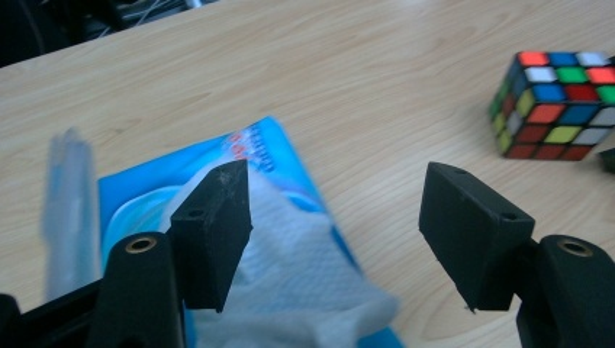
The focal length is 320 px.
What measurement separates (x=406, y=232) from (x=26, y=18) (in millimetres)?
1344

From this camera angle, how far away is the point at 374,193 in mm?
233

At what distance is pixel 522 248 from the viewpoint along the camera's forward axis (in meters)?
0.07

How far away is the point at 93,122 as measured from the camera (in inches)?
12.28

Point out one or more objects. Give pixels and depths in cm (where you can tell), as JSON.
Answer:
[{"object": "white tissue", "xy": [305, 276]}, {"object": "cube", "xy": [554, 102], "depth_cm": 19.6}]

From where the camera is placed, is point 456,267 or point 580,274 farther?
point 456,267

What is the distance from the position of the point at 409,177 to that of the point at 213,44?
11.17 inches

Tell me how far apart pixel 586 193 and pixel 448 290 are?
4.97 inches

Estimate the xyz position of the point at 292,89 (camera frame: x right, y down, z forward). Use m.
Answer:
(-0.015, -0.085, 0.313)

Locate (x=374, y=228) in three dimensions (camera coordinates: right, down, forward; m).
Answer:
(0.046, 0.037, 0.217)

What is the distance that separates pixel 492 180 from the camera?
23.0 cm

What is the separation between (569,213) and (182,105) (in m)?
0.33

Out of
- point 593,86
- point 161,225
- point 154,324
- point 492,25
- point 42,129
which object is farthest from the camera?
point 492,25

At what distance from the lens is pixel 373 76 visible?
31.4cm

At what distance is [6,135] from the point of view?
1.025 feet

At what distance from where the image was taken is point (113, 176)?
17.9cm

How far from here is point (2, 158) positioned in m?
0.29

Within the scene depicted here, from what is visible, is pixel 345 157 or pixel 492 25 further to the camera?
pixel 492 25
